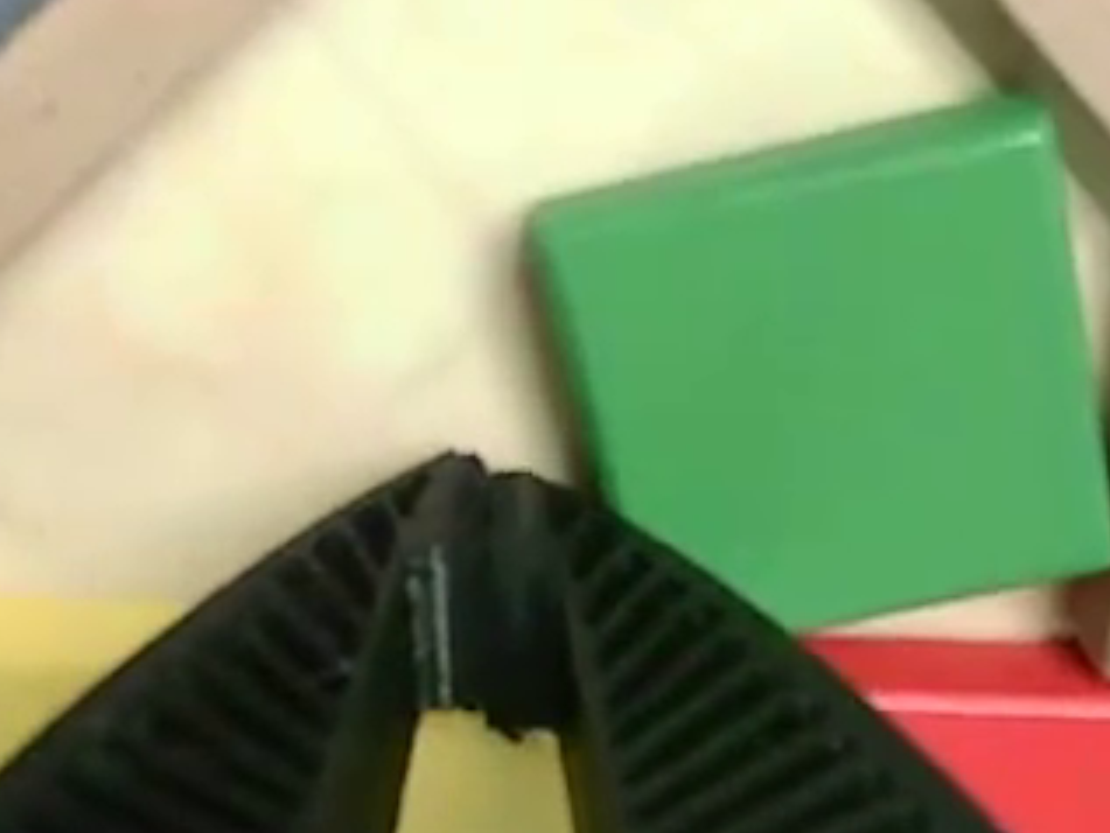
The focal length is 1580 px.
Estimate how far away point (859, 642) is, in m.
0.120
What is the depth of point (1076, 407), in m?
0.108
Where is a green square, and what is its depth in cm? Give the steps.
Location: (821, 337)
Edge pixels: (589, 433), (1082, 326)
Size in the image = √((1082 − 589)² + (433 − 326)²) = 504 px
Physical size ≈ 3.4 cm
Depth = focal length × physical size / size in the image = 1580 × 3.4 / 504 = 10.7 cm
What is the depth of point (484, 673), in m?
0.108
